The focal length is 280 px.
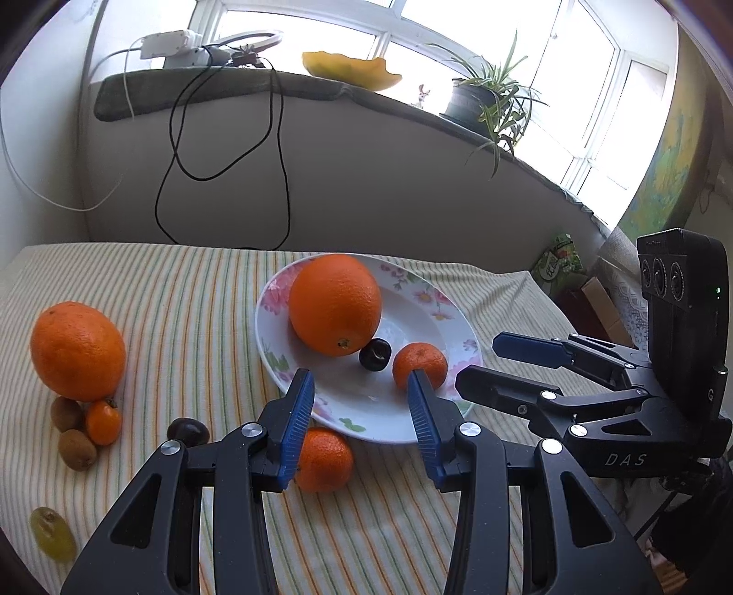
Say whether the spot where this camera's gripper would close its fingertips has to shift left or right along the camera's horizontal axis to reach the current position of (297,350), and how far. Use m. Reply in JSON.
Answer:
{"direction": "left", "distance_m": 0.043}

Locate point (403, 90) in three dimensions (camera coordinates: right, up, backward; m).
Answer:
(0.182, 0.914, -0.935)

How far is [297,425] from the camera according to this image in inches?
3.46

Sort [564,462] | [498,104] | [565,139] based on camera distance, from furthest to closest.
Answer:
[565,139], [498,104], [564,462]

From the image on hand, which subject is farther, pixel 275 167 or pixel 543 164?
pixel 543 164

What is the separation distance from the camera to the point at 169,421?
134mm

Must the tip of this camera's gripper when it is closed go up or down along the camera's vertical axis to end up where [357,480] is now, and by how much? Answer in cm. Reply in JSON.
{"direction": "down", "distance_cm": 7.3}

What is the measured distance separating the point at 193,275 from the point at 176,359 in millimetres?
92

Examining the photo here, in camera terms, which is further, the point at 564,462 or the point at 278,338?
the point at 278,338

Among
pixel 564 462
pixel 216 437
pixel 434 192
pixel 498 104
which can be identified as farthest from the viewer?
pixel 434 192

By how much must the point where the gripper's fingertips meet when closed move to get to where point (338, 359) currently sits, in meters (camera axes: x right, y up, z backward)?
(-0.016, -0.006, -0.075)

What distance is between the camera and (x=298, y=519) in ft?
0.388

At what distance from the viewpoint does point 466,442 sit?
0.070 metres

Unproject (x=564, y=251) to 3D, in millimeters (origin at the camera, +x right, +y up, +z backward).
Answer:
(619, 162, -682)

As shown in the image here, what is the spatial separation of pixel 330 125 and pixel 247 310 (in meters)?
0.337

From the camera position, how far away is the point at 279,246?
497mm

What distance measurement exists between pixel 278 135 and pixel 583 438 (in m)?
0.482

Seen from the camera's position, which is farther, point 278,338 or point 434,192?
point 434,192

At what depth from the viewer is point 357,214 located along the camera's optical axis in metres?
0.520

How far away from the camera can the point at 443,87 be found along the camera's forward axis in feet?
3.143

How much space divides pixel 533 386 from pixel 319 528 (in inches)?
5.29

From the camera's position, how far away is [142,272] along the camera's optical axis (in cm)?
20.5

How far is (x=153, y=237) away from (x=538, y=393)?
58.1 cm

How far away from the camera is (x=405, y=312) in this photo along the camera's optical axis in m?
0.258

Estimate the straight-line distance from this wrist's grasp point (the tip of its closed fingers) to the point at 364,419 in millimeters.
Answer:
46

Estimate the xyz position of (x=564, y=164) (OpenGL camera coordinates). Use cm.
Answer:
(141.3, 97.0, -138.5)

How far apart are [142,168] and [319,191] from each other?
32.3 centimetres
